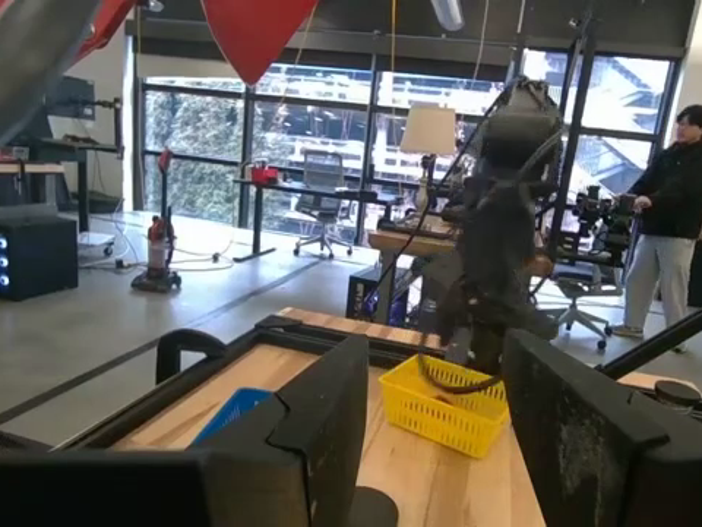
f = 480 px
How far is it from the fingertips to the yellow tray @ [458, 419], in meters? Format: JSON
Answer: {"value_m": 0.443}
